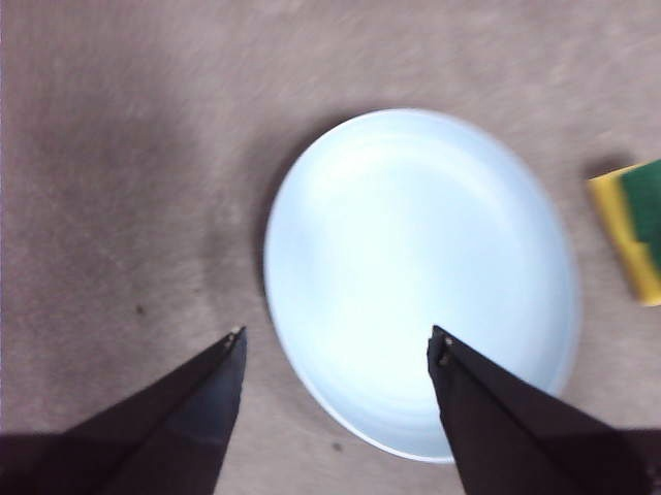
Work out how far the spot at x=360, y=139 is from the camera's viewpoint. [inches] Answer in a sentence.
The camera is 11 in from the spot at x=360, y=139.
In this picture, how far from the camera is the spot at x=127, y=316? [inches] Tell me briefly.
About 9 in from the camera.
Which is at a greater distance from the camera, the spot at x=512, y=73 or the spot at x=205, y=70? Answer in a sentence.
The spot at x=512, y=73 sits farther back.
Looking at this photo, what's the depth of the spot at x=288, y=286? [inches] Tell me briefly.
Approximately 10 in.
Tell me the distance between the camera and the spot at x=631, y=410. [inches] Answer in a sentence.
The spot at x=631, y=410 sits about 13 in away.
